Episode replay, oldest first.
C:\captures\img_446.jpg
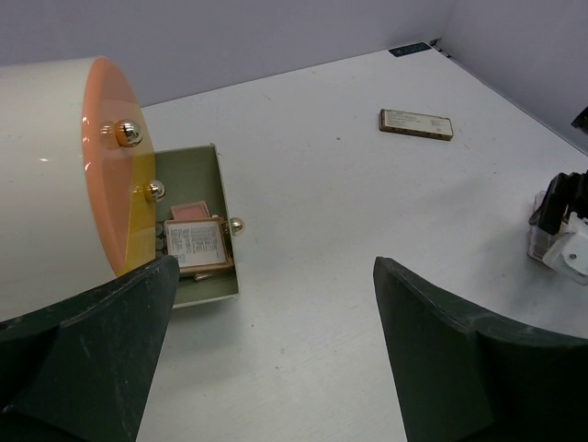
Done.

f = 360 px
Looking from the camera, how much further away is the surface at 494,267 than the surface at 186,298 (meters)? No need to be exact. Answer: The distance from the camera to the surface at 494,267 minus the distance to the surface at 186,298 comes out to 0.11 m.
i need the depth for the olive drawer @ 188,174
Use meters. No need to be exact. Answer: Relative to the camera, the olive drawer @ 188,174 sits at a depth of 0.47 m.
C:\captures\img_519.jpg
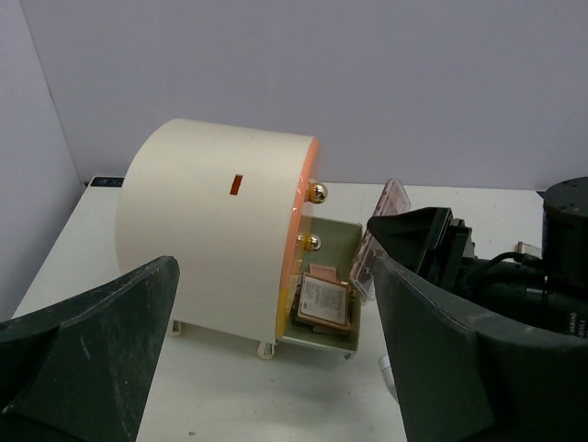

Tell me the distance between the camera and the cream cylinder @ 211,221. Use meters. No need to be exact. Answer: Looking through the camera, the cream cylinder @ 211,221 is about 0.32 m away.
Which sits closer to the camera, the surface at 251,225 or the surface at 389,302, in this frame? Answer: Of the surface at 251,225 and the surface at 389,302, the shallower in depth is the surface at 389,302.
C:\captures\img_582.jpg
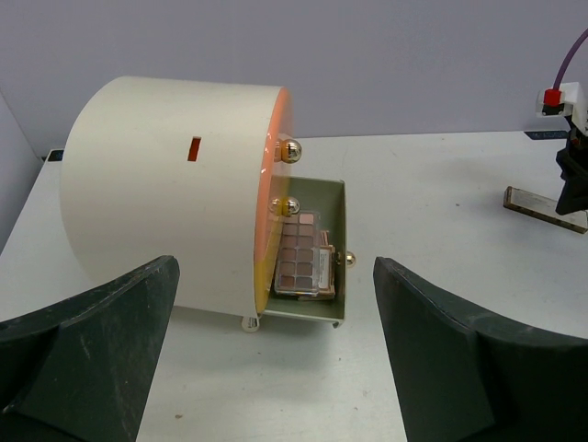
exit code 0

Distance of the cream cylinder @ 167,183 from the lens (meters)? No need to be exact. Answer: The picture puts the cream cylinder @ 167,183 at a depth of 0.28 m.
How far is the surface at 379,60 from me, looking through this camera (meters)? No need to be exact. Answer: Looking through the camera, the surface at 379,60 is about 0.64 m away.
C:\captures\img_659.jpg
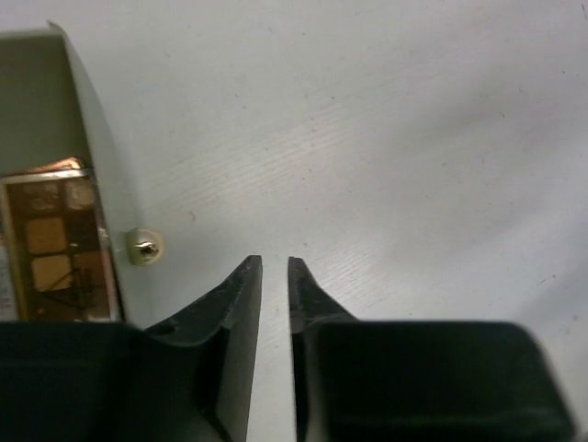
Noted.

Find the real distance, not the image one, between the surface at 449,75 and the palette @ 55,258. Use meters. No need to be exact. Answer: The real-world distance between the surface at 449,75 and the palette @ 55,258 is approximately 0.33 m.
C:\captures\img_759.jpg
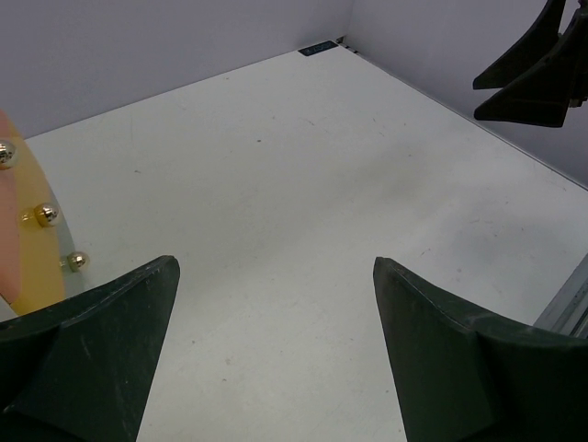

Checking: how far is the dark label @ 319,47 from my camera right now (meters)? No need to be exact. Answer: The range from the camera to the dark label @ 319,47 is 0.86 m.
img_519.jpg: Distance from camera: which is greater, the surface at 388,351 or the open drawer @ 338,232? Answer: Comparing the open drawer @ 338,232 and the surface at 388,351, the more distant object is the open drawer @ 338,232.
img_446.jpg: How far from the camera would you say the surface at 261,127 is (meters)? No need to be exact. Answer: From where the picture was taken, the surface at 261,127 is about 0.63 m away.
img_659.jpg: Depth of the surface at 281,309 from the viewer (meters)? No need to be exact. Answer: The picture puts the surface at 281,309 at a depth of 0.28 m.
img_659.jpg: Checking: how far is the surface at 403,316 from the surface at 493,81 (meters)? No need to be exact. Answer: Going straight from the surface at 403,316 to the surface at 493,81 covers 0.23 m.
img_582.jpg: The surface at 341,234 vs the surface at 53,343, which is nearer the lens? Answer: Checking the surface at 341,234 against the surface at 53,343, the one with less depth is the surface at 53,343.
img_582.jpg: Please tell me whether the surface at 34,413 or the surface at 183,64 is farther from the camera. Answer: Given the surface at 34,413 and the surface at 183,64, the farther one from the lens is the surface at 183,64.
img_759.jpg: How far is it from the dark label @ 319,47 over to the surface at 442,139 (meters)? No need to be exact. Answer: The distance of the dark label @ 319,47 from the surface at 442,139 is about 0.38 m.
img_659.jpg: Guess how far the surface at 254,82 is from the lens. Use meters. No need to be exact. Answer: The surface at 254,82 appears at a camera distance of 0.28 m.
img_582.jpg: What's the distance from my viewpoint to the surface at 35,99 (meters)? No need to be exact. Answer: The distance from the camera to the surface at 35,99 comes out to 0.60 m.
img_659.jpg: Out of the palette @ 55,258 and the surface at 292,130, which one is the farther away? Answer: Comparing how far the palette @ 55,258 and the surface at 292,130 are from the camera, the farther is the surface at 292,130.
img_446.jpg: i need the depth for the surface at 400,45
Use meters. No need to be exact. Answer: The scene depth at the surface at 400,45 is 0.84 m.
